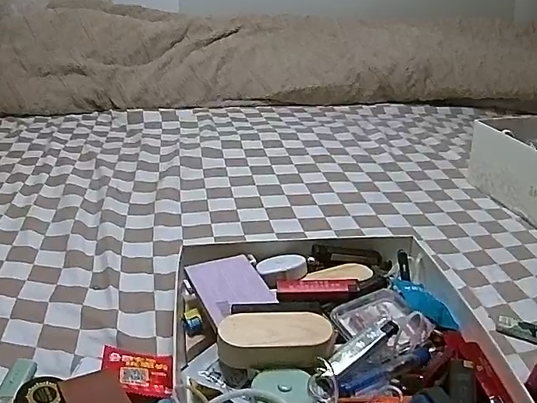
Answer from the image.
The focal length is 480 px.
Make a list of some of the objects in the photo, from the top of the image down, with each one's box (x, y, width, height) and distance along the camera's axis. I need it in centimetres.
1. beige oval case: [217, 312, 118, 57]; 36.5 cm
2. red packet: [102, 346, 70, 55]; 39.4 cm

